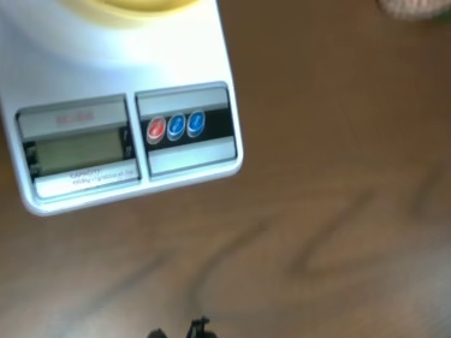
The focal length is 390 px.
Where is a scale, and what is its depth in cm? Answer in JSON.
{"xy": [116, 90], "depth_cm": 24.7}
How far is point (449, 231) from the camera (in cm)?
37.8
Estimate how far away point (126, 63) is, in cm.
24.7
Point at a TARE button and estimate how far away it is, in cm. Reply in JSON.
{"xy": [196, 124], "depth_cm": 26.8}
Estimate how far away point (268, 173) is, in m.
0.310
